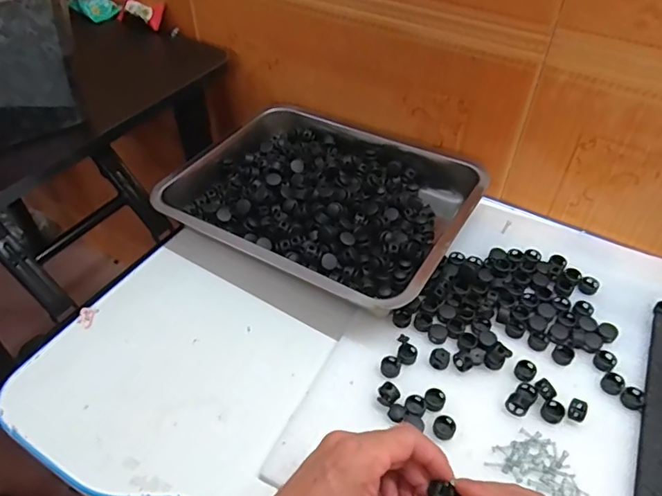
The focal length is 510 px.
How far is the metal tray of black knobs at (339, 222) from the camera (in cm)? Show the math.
Opposite edges: (163, 179), (418, 296)
Real size: about 31.5 cm
Apparent size = sqrt((418 - 163)^2 + (296 - 179)^2) = 281 px
Depth = focal length * real size / apparent size = 510 * 31.5 / 281 = 57.2 cm
